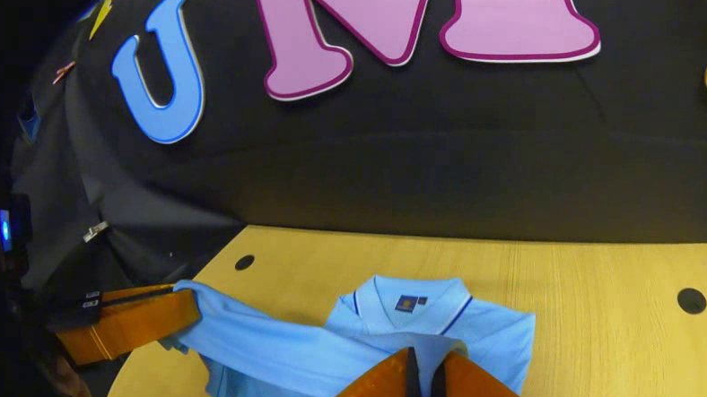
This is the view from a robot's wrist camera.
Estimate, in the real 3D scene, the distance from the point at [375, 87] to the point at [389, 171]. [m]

0.138 m

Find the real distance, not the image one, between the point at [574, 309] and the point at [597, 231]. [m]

0.148 m

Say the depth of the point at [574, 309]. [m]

0.260 m

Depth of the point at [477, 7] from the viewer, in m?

0.188 m

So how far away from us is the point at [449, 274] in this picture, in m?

0.408 m

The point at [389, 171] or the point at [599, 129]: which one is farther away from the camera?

the point at [389, 171]

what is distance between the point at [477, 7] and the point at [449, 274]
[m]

0.403 m

